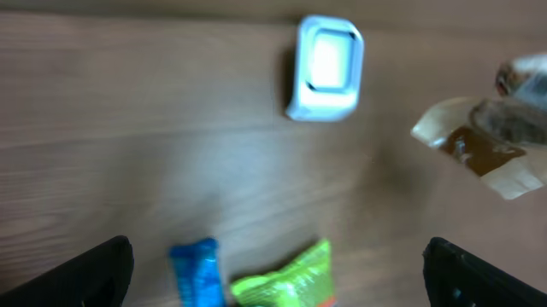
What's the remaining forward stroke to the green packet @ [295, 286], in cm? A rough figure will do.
about 18cm
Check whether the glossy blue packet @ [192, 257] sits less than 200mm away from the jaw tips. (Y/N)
N
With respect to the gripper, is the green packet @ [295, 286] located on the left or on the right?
right
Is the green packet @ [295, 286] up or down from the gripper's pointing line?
down
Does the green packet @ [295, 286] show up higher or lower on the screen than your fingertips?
lower
